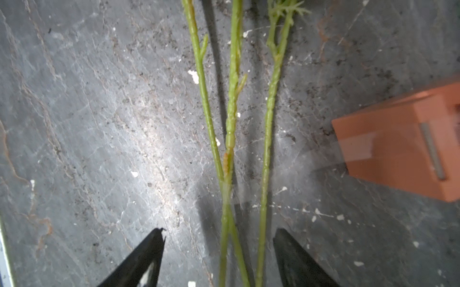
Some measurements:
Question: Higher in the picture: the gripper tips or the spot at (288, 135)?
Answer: In the picture, the spot at (288, 135) appears higher than the gripper tips.

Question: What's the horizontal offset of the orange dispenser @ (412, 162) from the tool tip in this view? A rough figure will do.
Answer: 3 in right, roughly.

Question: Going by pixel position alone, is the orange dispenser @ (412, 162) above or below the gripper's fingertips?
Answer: The orange dispenser @ (412, 162) appears above the gripper's fingertips in the image.

